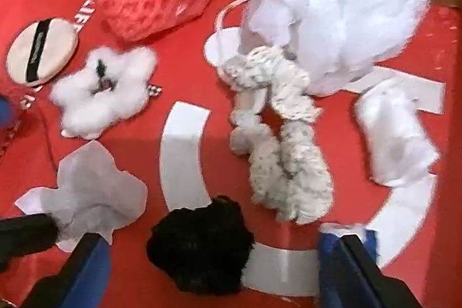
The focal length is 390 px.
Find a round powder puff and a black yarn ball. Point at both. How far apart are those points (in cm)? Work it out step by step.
Round powder puff: pixel (39, 53), depth ≈ 22.8 cm
Black yarn ball: pixel (202, 248), depth ≈ 14.0 cm
Gap in the image plane ≈ 14.7 cm
Depth gap = 22.8 - 14.0 = 8.8 cm
Straight-line distance = √(gap in the image plane² + depth gap²) = √(14.7² + 8.8²) = 17.1 cm
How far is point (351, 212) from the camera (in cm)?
16.5
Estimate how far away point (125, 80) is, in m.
0.195
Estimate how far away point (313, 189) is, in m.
0.150
